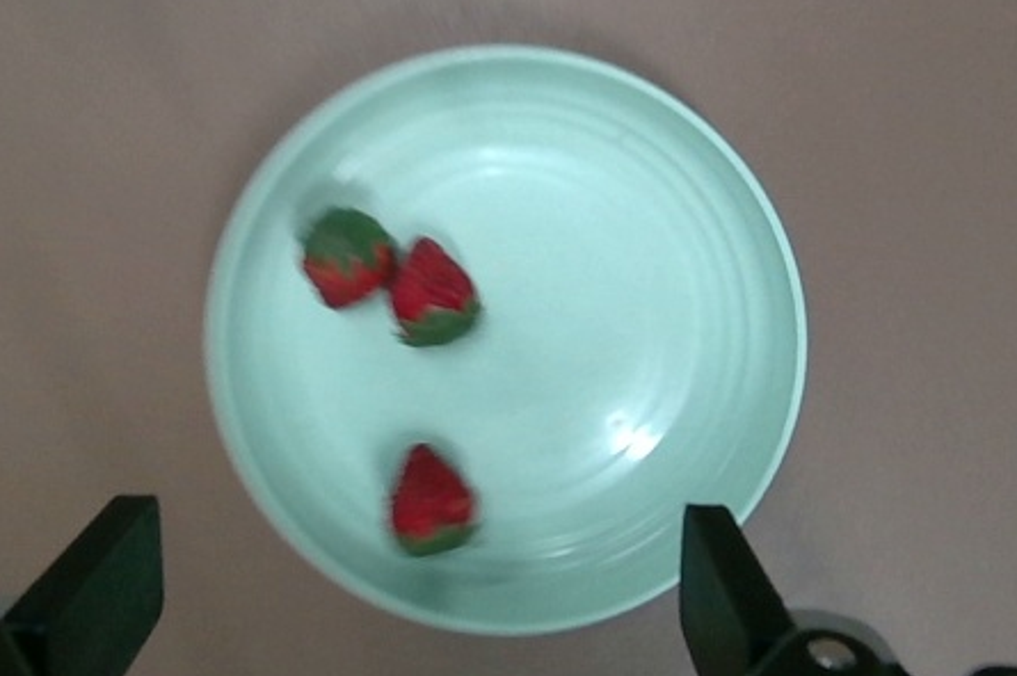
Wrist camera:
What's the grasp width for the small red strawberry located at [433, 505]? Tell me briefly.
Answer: roughly 2.8 cm
